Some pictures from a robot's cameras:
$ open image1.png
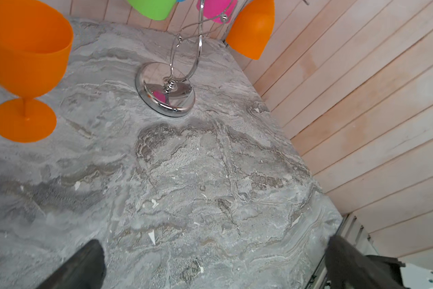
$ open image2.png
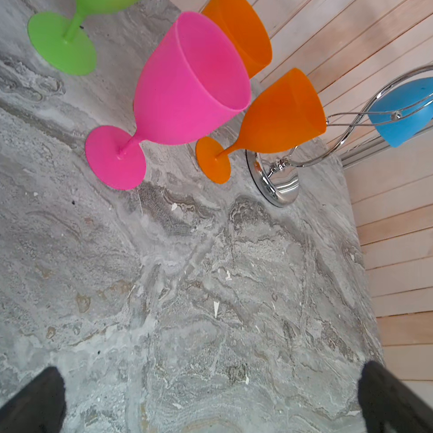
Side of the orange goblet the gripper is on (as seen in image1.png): right
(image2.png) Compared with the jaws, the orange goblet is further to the right in the image.
